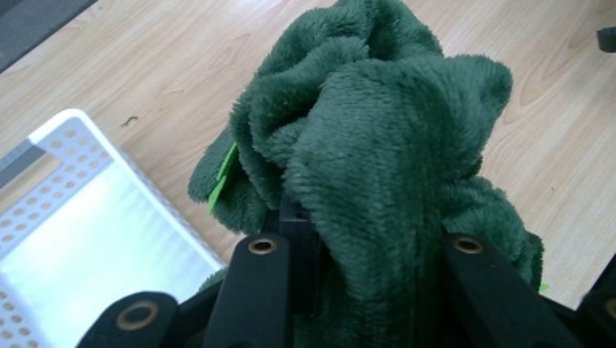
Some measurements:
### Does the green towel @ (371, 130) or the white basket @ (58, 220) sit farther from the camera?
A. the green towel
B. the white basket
B.

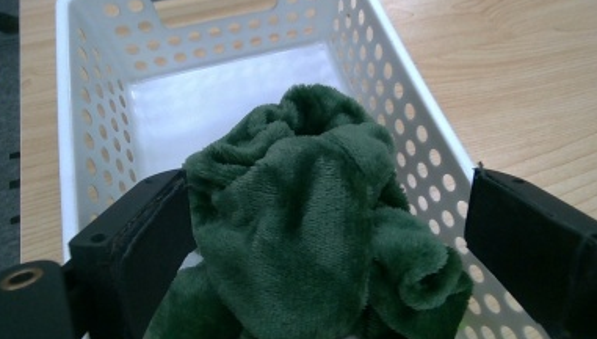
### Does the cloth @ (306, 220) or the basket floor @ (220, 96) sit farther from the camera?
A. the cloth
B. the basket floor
B.

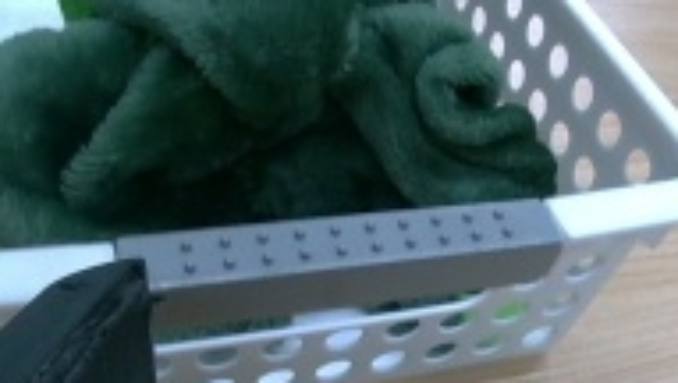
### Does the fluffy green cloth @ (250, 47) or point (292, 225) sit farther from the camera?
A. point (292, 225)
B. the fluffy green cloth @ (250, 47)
B.

